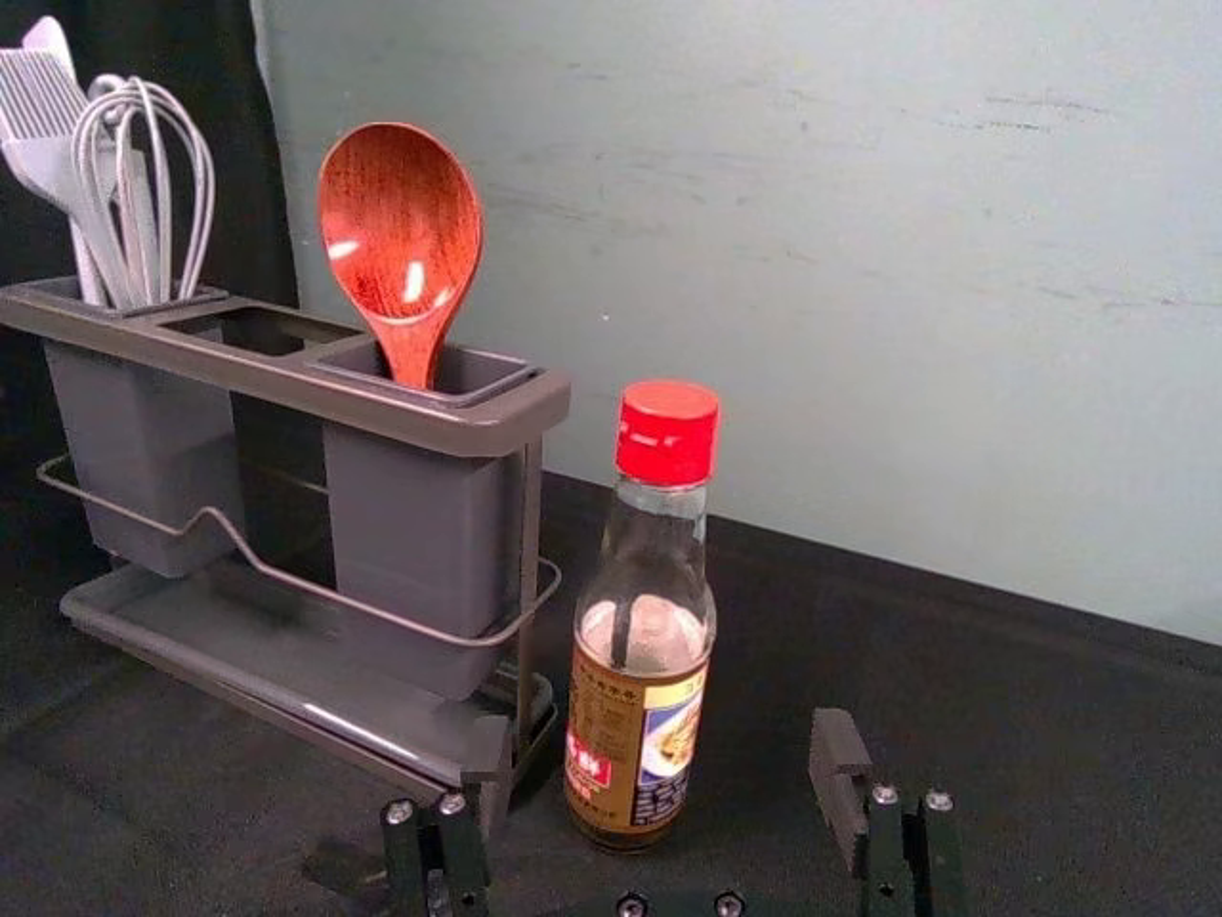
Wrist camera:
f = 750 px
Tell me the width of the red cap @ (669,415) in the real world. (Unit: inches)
1.1in.

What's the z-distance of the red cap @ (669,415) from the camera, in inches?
8.3in.

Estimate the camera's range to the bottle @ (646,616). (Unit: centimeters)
23.1cm.

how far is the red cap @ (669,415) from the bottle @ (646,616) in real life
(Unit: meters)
0.064m.

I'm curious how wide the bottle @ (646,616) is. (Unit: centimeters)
4.4cm.

